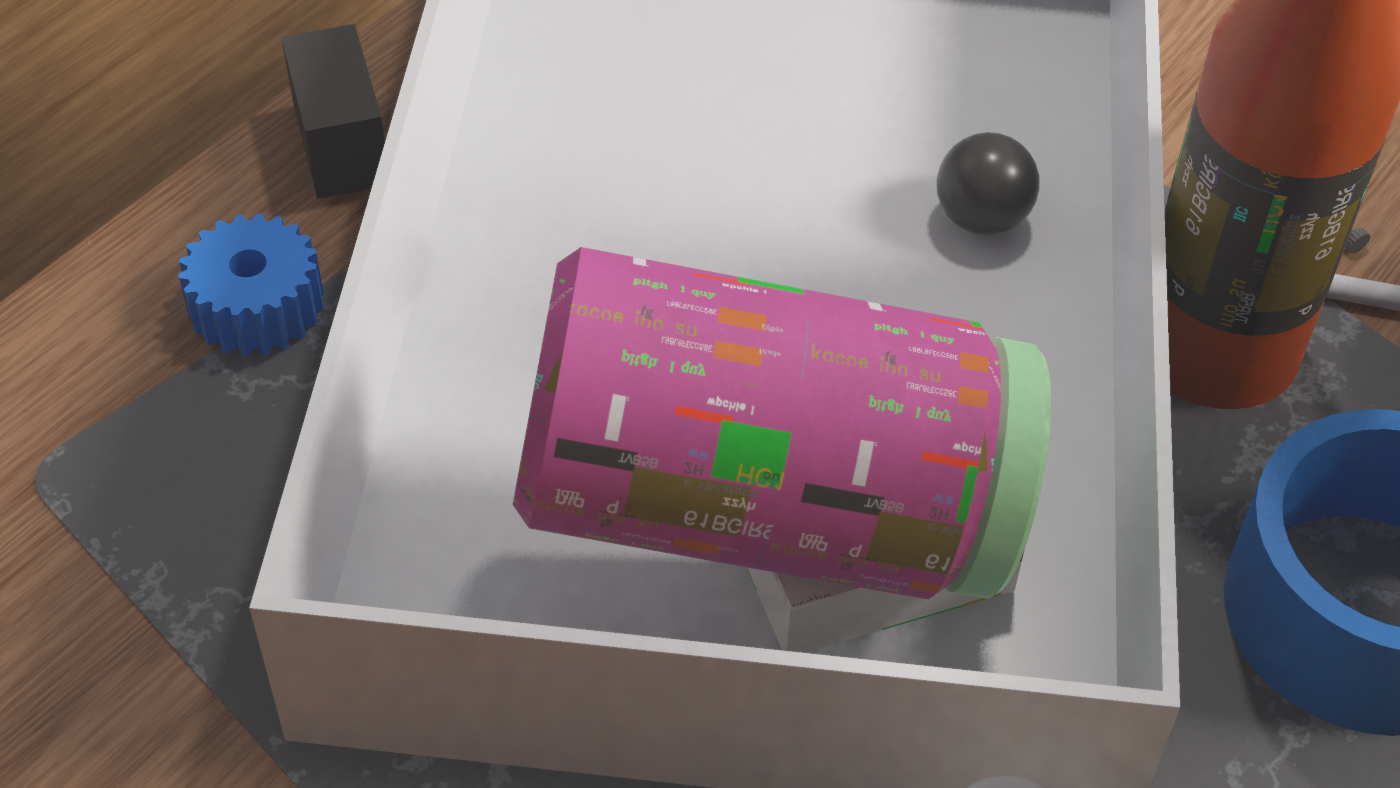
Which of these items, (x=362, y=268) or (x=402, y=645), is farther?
(x=362, y=268)

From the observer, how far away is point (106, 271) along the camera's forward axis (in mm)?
778

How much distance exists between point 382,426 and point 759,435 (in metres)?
0.188

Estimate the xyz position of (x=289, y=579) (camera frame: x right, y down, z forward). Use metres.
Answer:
(-0.120, 0.054, 0.624)

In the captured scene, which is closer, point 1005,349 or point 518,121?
point 1005,349

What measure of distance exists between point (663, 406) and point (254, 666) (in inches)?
6.96

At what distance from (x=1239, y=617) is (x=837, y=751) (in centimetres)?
14.7

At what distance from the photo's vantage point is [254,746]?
2.156ft

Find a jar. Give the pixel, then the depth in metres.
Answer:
[782, 429], 0.591 metres

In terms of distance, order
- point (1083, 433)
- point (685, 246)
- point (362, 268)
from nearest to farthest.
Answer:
point (362, 268), point (1083, 433), point (685, 246)

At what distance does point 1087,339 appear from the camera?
761 millimetres

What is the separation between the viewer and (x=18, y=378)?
2.448ft

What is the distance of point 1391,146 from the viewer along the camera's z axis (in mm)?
830

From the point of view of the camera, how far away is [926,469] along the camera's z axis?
1.952ft

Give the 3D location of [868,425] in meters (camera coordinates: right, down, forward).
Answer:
(0.047, 0.009, 0.594)

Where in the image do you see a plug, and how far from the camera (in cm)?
[1365, 292], 77.1 cm

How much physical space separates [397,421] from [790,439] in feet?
0.626

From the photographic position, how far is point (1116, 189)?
2.605 ft

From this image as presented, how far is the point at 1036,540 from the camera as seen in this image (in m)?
0.706
